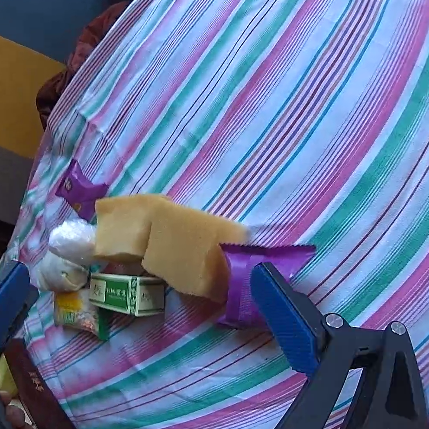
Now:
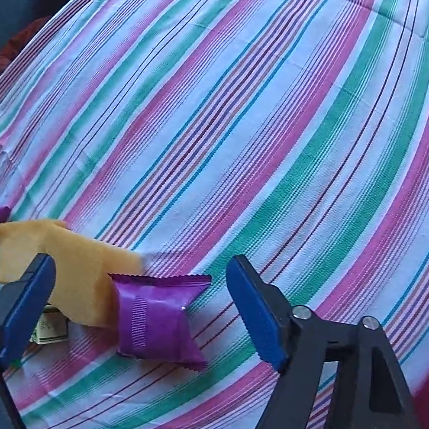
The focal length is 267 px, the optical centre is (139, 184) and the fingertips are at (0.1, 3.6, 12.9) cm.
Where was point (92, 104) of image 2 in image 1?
[190, 82]
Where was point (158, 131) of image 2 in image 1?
[260, 108]
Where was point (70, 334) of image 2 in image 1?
[167, 307]
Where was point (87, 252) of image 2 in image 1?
[197, 224]
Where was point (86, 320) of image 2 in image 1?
[194, 289]
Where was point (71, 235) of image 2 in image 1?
[180, 208]
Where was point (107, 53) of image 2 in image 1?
[199, 33]
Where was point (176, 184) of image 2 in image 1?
[280, 159]
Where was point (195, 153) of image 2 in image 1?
[297, 129]
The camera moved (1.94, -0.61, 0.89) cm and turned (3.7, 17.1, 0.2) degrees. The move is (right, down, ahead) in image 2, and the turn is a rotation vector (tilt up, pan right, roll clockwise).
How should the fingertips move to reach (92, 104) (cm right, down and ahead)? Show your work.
In image 1: (190, 82)
Lens distortion: too large to triangulate
Depth ≈ 24.2 cm
Right of the camera ≈ -4.4 cm
Down from the camera ≈ -7.6 cm
Offset = (right, down, depth) - fingertips = (-4.4, -7.6, 24.2) - (0.1, 3.6, 12.9) = (-4.5, -11.2, 11.3) cm
Between the fingers? no
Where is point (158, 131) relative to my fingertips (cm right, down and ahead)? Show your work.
In image 1: (260, 108)
Lens distortion: too large to triangulate
Depth ≈ 19.3 cm
Right of the camera = (x - centre x) * depth / focal length = (158 - 139) * 19.3 / 267 = 1.4 cm
Down from the camera = (y - centre y) * depth / focal length = (131 - 184) * 19.3 / 267 = -3.8 cm
Offset = (right, down, depth) - fingertips = (1.4, -3.8, 19.3) - (0.1, 3.6, 12.9) = (1.3, -7.4, 6.4) cm
Between the fingers? no
